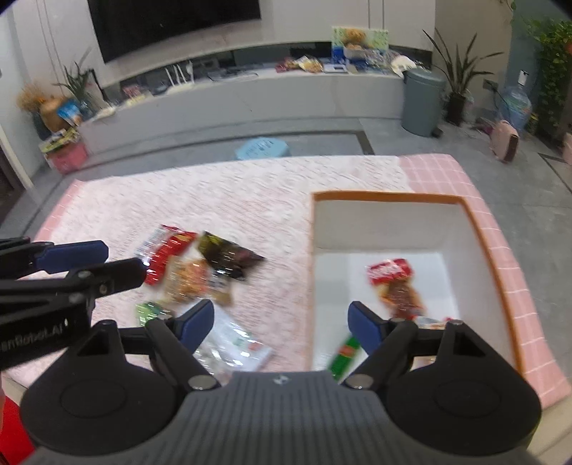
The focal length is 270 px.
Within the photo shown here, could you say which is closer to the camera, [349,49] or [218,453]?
[218,453]

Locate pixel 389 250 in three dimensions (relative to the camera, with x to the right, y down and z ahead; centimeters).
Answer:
(16.7, 1.2, 39.8)

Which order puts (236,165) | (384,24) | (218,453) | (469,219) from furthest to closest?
(384,24) > (236,165) > (469,219) > (218,453)

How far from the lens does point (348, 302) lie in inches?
13.98

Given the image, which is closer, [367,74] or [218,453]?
[218,453]

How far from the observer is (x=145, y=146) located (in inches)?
66.59

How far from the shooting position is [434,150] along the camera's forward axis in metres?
1.291

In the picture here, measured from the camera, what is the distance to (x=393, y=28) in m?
1.255

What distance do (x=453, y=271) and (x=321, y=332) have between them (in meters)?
0.213

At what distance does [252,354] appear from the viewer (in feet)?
1.022

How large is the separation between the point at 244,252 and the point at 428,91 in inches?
57.37

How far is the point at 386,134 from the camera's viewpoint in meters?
1.424

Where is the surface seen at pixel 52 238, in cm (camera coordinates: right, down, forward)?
(-61.8, -1.0, 52.2)

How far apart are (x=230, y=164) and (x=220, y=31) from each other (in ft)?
4.821

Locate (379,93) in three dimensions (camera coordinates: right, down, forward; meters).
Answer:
(0.611, -0.935, 1.429)

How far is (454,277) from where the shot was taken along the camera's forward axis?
33.2 centimetres

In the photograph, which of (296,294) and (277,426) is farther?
(296,294)

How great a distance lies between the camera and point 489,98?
1457 millimetres

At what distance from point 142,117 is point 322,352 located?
196.2 centimetres

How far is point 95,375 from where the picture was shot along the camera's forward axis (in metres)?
0.049

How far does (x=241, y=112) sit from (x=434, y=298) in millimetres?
1647

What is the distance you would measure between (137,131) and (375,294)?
2020mm

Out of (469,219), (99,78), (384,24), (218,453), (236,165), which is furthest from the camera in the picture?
(99,78)
